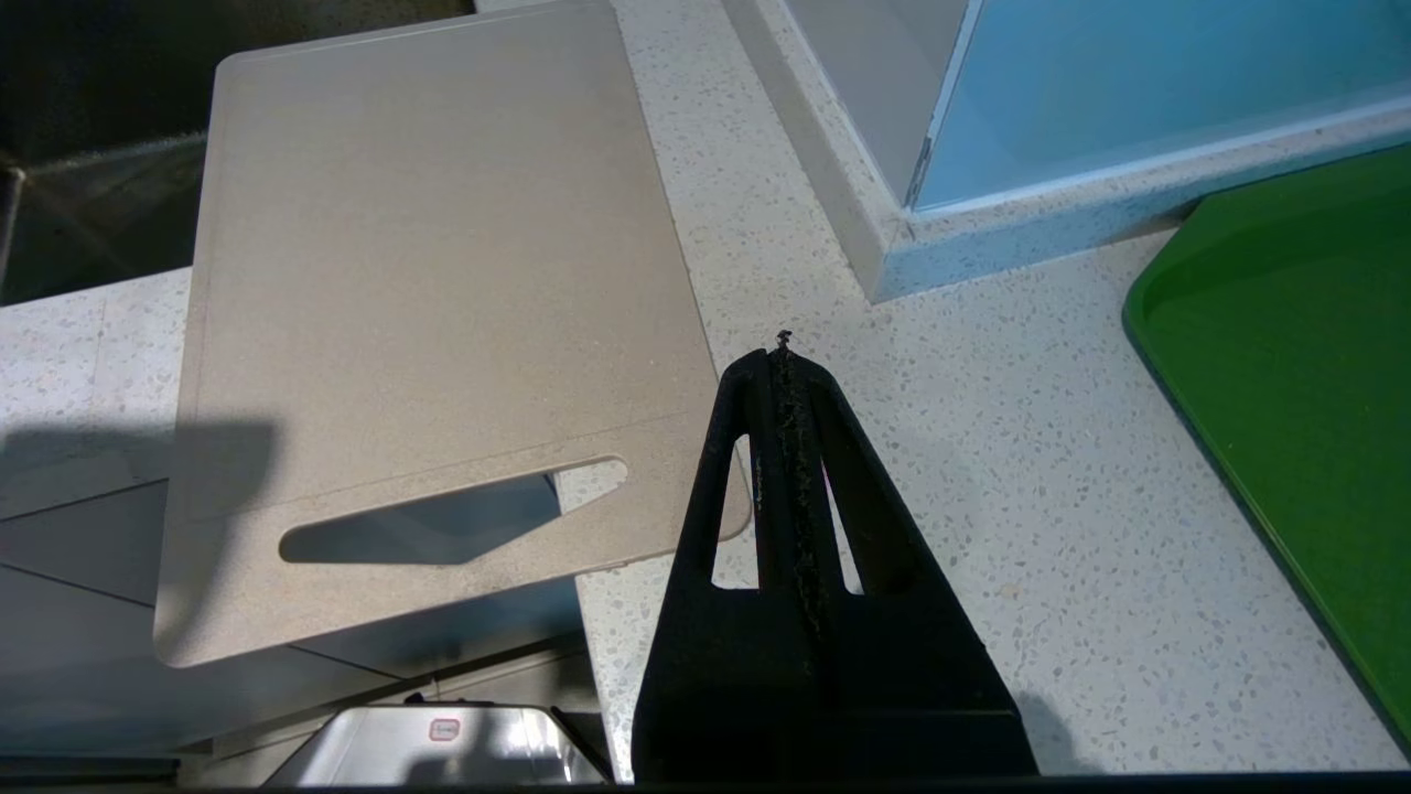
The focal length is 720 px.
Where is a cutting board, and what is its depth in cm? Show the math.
Pixel: (448, 338)
Edges: (183, 367), (679, 251)
Span in the image = √((679 − 183)² + (367 − 251)²) = 509 px
Real span ≈ 26.1 cm
Depth = focal length × real span / span in the image = 720 × 26.1 / 509 = 36.9 cm
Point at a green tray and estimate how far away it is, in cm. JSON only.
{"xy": [1266, 315], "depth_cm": 36.8}
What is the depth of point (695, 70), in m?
0.458
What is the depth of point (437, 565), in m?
0.313
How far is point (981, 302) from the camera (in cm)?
37.1
